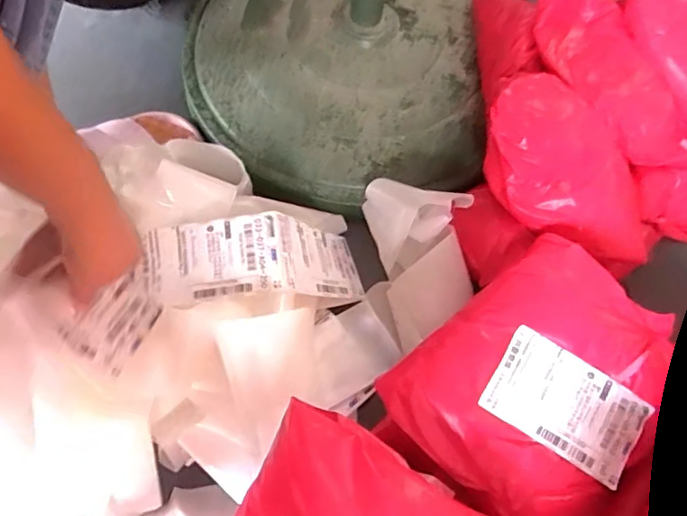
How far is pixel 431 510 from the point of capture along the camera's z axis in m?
0.358

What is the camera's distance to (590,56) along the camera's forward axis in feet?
1.784

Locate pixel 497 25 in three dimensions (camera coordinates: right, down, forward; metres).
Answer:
(0.170, -0.256, 0.580)

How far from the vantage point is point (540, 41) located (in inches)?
21.90

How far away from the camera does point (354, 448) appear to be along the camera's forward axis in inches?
14.68

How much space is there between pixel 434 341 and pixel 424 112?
11.17 inches

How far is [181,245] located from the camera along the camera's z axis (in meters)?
0.481

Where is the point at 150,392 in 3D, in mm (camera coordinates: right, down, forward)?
(-166, 116, 452)

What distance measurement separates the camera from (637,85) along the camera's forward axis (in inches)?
20.51

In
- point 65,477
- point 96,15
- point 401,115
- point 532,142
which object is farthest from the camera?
point 96,15

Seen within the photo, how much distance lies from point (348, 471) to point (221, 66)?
47.8 cm

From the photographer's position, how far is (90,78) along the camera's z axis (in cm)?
73.4

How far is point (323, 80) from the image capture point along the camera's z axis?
60.0cm

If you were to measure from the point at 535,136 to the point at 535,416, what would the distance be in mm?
252

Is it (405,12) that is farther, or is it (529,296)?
(405,12)

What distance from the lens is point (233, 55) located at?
0.622 m

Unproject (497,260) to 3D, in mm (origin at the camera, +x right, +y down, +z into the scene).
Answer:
(156, 2, 534)

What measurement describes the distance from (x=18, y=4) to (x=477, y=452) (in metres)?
0.468

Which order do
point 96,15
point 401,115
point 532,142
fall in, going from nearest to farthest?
point 532,142 → point 401,115 → point 96,15

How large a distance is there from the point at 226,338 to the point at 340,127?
27.7 centimetres

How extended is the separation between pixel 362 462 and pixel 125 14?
65.4 cm

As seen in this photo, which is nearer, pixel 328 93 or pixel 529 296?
pixel 529 296
